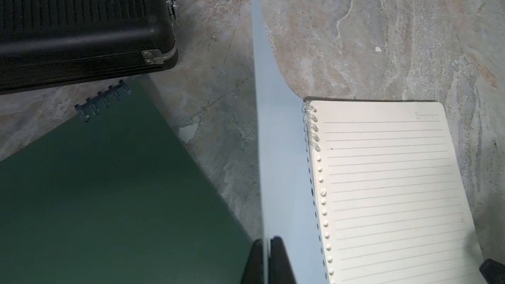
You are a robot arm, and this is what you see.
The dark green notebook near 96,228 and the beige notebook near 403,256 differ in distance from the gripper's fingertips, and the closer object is the dark green notebook.
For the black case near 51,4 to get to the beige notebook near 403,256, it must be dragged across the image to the right.
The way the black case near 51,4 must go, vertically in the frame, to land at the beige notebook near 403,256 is down.
